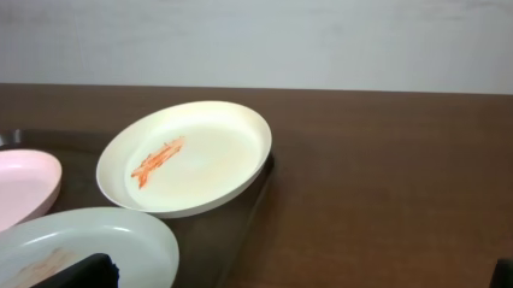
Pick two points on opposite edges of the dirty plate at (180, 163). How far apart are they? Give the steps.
Real size: about 18.4 cm
Edge pixels: (100, 188), (270, 131)
Apparent size = sqrt((270 - 100)^2 + (188 - 131)^2) = 179 px
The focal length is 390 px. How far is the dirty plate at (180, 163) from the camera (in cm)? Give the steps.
Distance = focal length * real size / apparent size = 390 * 18.4 / 179 = 40.1 cm
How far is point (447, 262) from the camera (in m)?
0.313
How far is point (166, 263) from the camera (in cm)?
31.2
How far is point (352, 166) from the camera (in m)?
0.438
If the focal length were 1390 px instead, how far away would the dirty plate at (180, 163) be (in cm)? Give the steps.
Distance = focal length * real size / apparent size = 1390 * 18.4 / 179 = 142.9 cm
